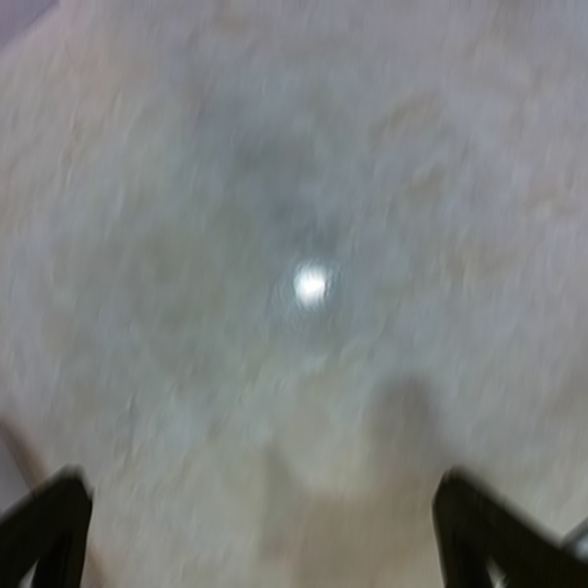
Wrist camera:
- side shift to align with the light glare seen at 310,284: Right 3cm.
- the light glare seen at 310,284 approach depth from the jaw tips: 19cm.
